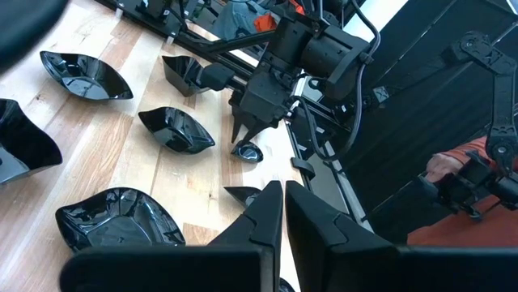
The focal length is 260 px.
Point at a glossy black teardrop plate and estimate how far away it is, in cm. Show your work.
Pixel: (179, 132)
Opposite edges: (155, 108), (198, 151)
Span in the image = √((198 − 155)² + (151 − 108)²) = 61 px
True span ≈ 8.5 cm
Depth = focal length × true span ÷ span in the image = 260 × 8.5 ÷ 61 = 36.2 cm
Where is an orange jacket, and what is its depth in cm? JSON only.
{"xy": [263, 20], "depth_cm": 193.5}
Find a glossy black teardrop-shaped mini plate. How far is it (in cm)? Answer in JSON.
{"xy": [83, 74], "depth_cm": 34.9}
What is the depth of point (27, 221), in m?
0.22
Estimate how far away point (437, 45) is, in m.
2.10
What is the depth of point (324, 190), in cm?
225.0
